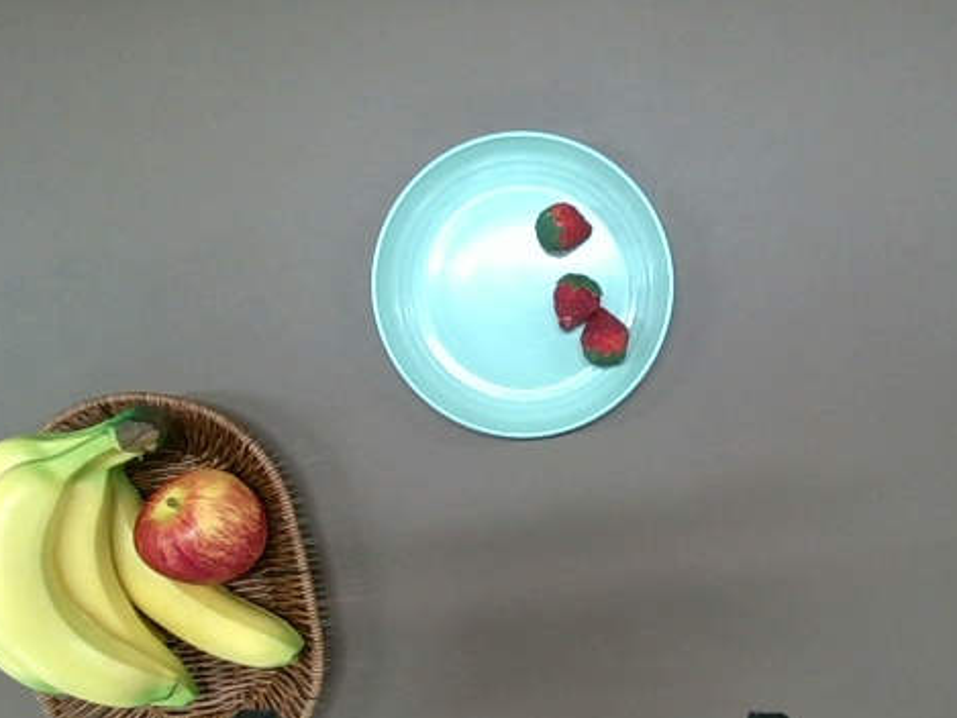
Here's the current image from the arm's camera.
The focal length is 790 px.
The real-world width of the strawberry at (x=562, y=227) is close to 0.03 meters.
The real-world width of the mint-green plate at (x=466, y=278) is close to 0.20 meters.
distance from the mint-green plate at (x=466, y=278) to the strawberry at (x=562, y=227) is roughly 0.07 meters
Along the camera's viewing axis, the mint-green plate at (x=466, y=278) is 0.53 meters out.
